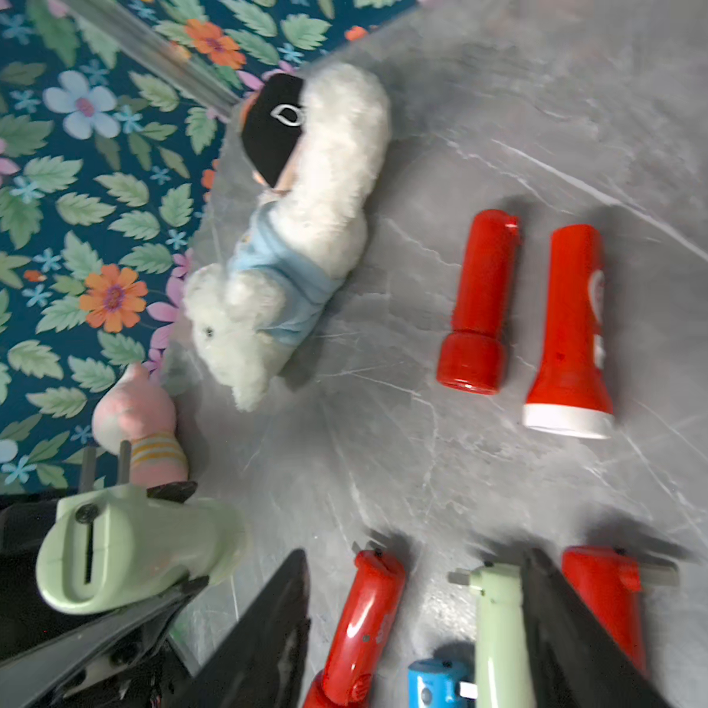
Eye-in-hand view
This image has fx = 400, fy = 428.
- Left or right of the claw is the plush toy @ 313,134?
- Left.
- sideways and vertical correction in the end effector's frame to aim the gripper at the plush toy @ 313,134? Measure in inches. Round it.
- Left: 3 in / up: 3 in.
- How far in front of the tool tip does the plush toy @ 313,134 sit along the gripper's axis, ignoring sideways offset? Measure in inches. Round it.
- Around 10 in.
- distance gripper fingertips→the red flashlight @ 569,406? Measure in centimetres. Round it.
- Around 14 cm.
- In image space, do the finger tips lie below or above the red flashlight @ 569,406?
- Below.
